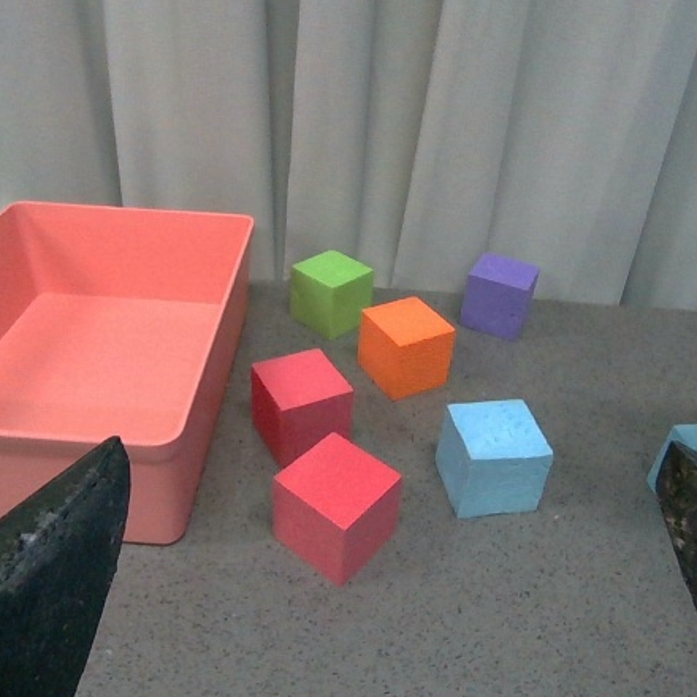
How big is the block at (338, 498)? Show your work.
Physical span ≈ 7.9 cm
Edges: (296, 552), (372, 457)
Span in the image = √((372 − 296)² + (552 − 457)²) = 122 px
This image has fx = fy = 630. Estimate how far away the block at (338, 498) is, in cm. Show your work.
Depth = focal length × physical span ÷ span in the image = 630 × 7.9 ÷ 122 = 40.8 cm
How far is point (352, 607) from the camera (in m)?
0.389
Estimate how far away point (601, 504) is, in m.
0.473
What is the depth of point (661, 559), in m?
0.433
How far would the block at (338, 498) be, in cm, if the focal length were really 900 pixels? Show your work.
Depth = focal length × physical span ÷ span in the image = 900 × 7.9 ÷ 122 = 58.3 cm
